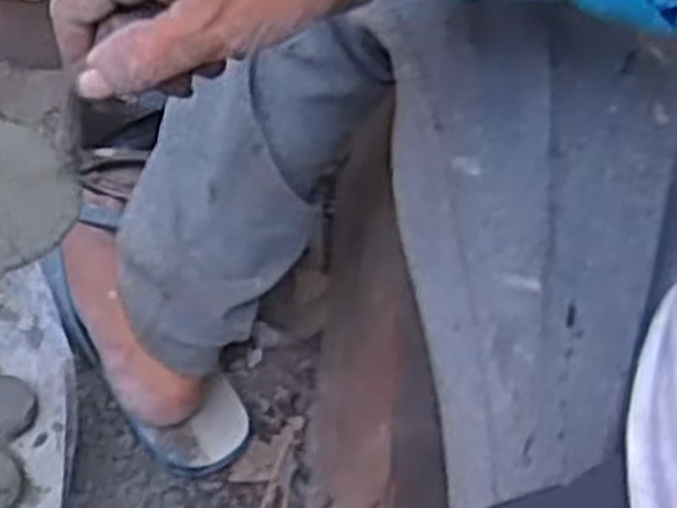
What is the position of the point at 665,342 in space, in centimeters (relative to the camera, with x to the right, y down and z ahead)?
(12.4, 3.7, 45.9)

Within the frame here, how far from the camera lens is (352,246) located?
33.10 inches

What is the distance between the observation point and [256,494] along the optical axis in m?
0.782

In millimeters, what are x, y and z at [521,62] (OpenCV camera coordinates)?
(76, -84, 512)

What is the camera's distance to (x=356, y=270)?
81.2 centimetres

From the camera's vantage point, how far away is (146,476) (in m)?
0.760

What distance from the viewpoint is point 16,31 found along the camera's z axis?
91.7cm

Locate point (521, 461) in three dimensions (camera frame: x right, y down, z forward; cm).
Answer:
(7.1, 8.6, 45.6)

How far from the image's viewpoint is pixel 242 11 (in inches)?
15.27

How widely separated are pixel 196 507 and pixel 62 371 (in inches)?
5.74

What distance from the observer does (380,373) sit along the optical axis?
2.359 feet

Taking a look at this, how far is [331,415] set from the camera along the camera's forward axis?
0.771m

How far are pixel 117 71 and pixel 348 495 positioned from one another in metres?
0.391

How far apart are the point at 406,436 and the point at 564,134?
0.243 m

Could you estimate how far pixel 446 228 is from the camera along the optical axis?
0.516 metres

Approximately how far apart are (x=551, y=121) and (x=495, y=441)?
14.5 cm
